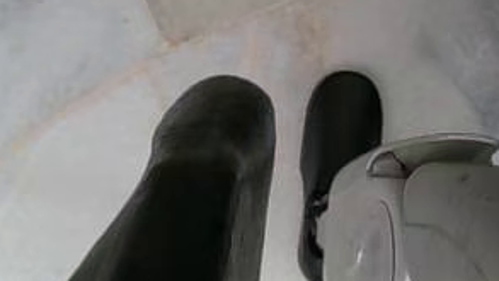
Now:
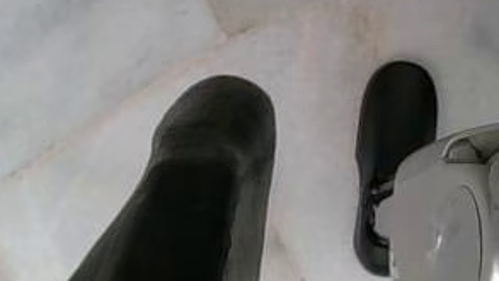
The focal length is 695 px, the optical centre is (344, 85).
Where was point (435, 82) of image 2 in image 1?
[379, 92]
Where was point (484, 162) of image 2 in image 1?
[406, 176]
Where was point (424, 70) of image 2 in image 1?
[370, 80]
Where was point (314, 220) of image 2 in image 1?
hidden
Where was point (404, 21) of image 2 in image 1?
[349, 30]
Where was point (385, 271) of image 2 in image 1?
out of view
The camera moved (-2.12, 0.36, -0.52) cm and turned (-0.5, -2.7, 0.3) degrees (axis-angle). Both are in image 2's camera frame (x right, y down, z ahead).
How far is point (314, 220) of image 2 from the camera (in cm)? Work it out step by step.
Same point in image 1: hidden, so can't triangulate
Estimated depth ≈ 64.3 cm
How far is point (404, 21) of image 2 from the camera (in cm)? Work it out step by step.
Same point in image 1: (349, 30)
Lens distortion: small
Corrected for the turn = (349, 30) rotated by (0.5, 2.7, -0.3) degrees = (381, 24)
Disparity in x = 381 − 404 = -23 px
Pixels from centre = 381 − 344 = 37 px
Depth = (focal length × move right − pixels from centre × move ahead) / disparity = (695 × (-2.12) − 37 × (-0.52)) / (-23) = (-1473.4 − (-19.24)) / (-23) = -1454.16 / (-23) = 63.2 cm
